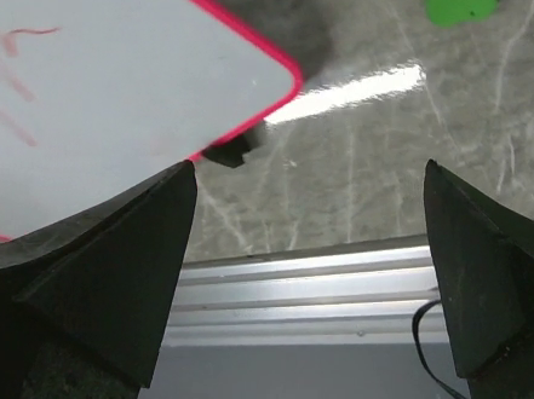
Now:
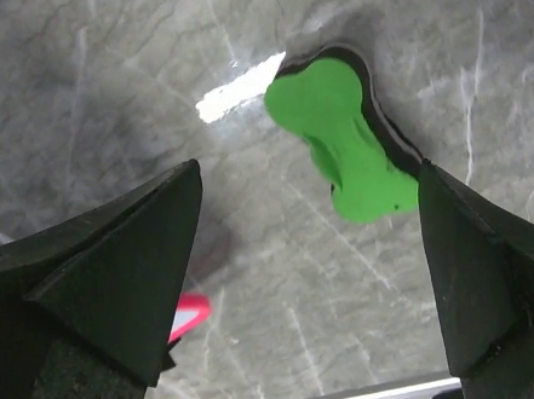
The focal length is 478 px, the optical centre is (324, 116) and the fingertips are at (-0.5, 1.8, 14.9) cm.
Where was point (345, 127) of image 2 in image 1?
out of view
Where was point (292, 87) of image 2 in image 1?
out of view
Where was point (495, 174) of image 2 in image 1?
out of view
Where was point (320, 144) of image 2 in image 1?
out of view
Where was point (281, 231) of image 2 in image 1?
[369, 48]
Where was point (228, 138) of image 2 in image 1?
out of view
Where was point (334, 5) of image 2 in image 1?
out of view
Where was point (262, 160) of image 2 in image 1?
out of view
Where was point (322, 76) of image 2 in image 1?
out of view
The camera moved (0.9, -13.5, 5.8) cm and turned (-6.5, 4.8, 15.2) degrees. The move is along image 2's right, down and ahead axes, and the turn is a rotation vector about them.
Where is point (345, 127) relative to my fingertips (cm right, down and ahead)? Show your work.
Same point in image 1: out of view, so can't triangulate
Depth by eye ≈ 17.0 cm
Right of the camera = (x − centre x) × depth ÷ focal length = (345 − 324) × 17.0 ÷ 478 = 0.7 cm
Down from the camera = (y − centre y) × depth ÷ focal length = (127 − 116) × 17.0 ÷ 478 = 0.4 cm
Offset = (right, down, depth) − fingertips = (0.7, 0.4, 17.0) − (-0.5, 1.8, 14.9) = (1.2, -1.4, 2.1) cm
Is that point where the fingertips would close? no
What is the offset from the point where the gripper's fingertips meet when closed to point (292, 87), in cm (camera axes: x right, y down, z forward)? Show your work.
Same point in image 1: out of view, so can't triangulate
Depth by eye ≈ 16.5 cm
Right of the camera = (x − centre x) × depth ÷ focal length = (292 − 324) × 16.5 ÷ 478 = -1.1 cm
Down from the camera = (y − centre y) × depth ÷ focal length = (87 − 116) × 16.5 ÷ 478 = -1.0 cm
Offset = (right, down, depth) − fingertips = (-1.1, -1.0, 16.5) − (-0.5, 1.8, 14.9) = (-0.6, -2.8, 1.6) cm
Is that point where the fingertips would close? no
